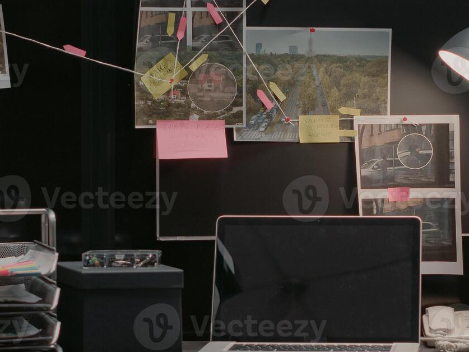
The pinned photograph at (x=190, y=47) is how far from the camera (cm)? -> 200 centimetres.
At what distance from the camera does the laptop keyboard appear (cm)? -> 177 centimetres.
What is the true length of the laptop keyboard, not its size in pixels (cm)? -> 27 centimetres.
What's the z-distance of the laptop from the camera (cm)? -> 185 centimetres.
